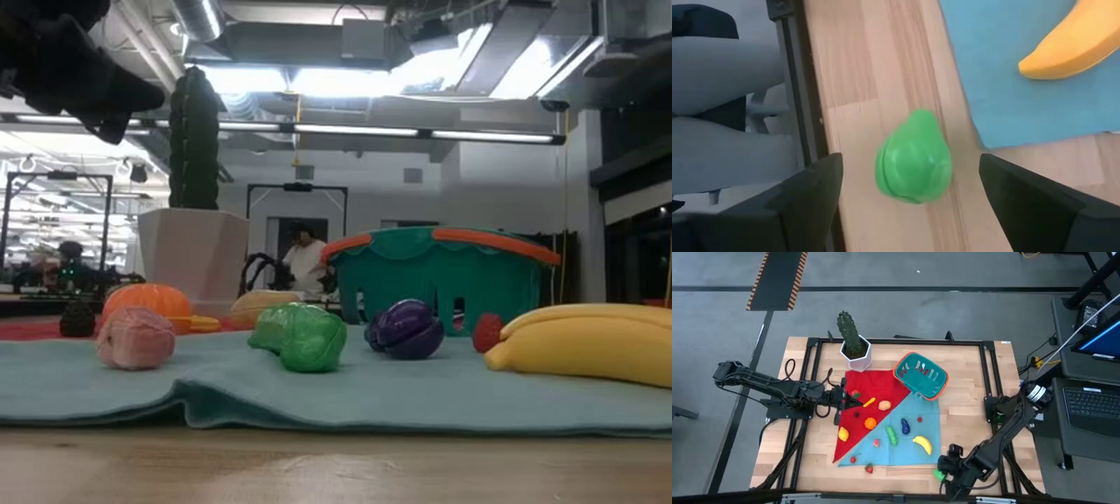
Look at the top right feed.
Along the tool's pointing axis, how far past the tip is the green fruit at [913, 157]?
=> 19 millimetres
